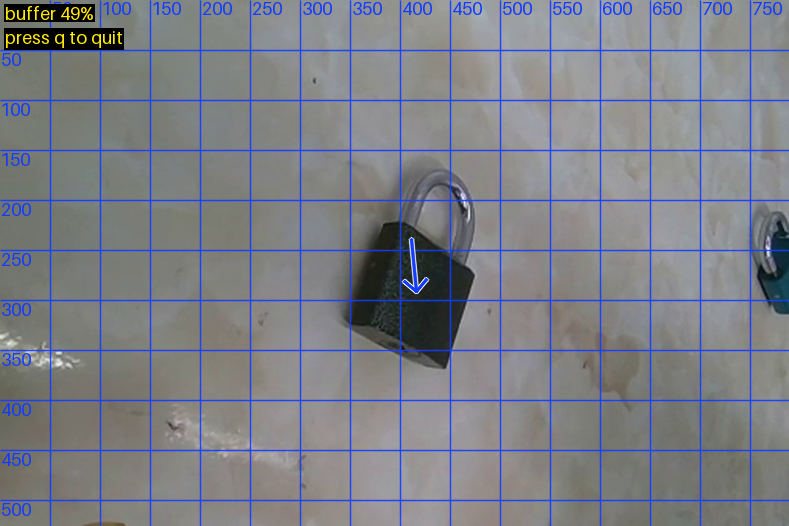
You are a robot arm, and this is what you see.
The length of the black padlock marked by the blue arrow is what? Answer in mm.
Maybe 52 millimetres.
